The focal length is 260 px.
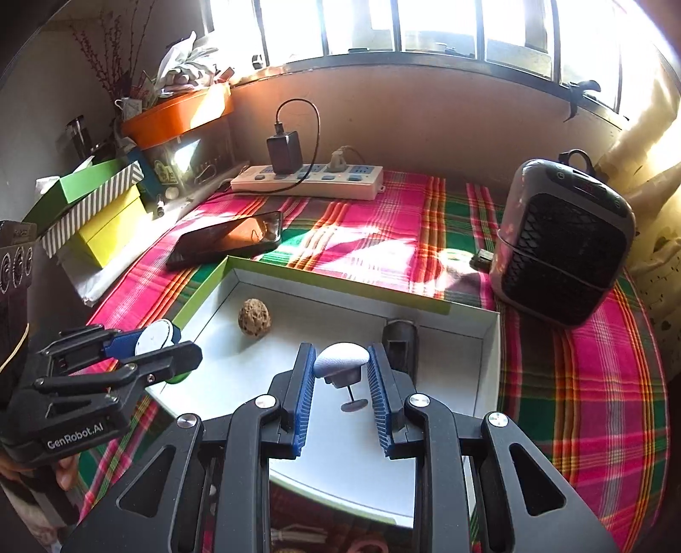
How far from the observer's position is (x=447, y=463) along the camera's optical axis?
51 mm

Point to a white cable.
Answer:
(294, 534)

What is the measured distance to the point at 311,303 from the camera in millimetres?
228

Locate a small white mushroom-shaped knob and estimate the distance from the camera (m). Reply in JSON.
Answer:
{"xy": [340, 358], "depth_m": 0.104}

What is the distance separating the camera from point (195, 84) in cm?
32.1

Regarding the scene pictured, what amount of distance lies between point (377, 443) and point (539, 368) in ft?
0.47

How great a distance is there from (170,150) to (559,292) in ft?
2.06

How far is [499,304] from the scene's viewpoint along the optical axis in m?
0.21

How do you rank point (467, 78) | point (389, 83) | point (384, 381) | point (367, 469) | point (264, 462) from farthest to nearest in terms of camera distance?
point (389, 83) > point (467, 78) > point (367, 469) > point (384, 381) > point (264, 462)

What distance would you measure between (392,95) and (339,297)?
0.38 m

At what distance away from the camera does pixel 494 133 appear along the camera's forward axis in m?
0.32

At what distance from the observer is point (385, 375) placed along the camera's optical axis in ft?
0.31

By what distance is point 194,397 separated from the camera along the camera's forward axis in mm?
173

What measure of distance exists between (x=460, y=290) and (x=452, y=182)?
24.5 cm

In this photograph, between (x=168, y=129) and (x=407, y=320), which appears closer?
(x=407, y=320)

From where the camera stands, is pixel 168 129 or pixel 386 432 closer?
pixel 386 432

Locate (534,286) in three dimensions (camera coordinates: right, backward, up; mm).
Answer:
(158, -169, 0)

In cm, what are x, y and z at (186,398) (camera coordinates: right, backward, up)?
(-12.3, -17.2, -9.1)

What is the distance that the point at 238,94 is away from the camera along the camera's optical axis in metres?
0.44
